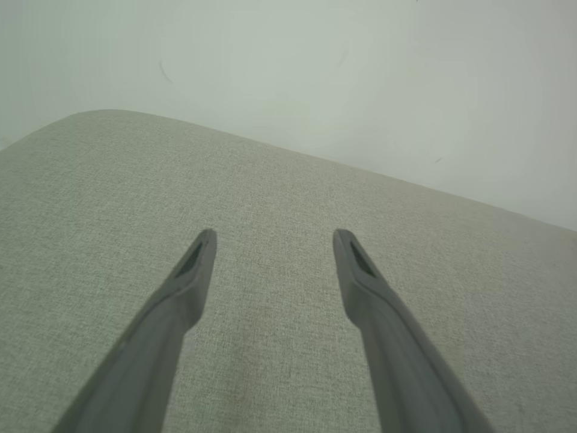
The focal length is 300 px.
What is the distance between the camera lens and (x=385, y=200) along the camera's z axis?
0.371m

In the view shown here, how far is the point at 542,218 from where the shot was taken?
70.3cm

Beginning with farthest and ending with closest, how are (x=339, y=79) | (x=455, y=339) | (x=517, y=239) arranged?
(x=339, y=79) > (x=517, y=239) > (x=455, y=339)

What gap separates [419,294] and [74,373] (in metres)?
0.252

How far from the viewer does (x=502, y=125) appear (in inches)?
22.36

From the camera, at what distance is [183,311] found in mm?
75

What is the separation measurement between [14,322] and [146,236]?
9.7cm

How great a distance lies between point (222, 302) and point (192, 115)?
1.573 ft

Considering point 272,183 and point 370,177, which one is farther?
point 370,177

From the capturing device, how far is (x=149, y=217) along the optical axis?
0.244 meters

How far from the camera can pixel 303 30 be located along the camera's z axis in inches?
18.85

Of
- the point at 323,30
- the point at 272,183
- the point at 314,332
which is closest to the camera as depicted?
the point at 314,332

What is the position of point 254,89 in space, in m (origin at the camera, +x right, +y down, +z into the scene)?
(-0.064, -0.239, 0.540)

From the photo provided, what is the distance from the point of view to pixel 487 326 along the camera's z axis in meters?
0.251

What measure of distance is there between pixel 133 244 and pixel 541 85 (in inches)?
27.43

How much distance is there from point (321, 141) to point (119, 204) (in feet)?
1.439

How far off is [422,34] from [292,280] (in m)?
0.482

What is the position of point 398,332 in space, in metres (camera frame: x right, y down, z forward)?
(0.025, 0.026, 0.068)

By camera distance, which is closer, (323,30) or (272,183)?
(272,183)

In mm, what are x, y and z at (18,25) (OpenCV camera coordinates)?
(-501, -355, 475)

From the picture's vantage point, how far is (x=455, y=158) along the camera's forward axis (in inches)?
24.20

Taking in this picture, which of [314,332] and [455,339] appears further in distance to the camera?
[455,339]

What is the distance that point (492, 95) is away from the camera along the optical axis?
1.752ft
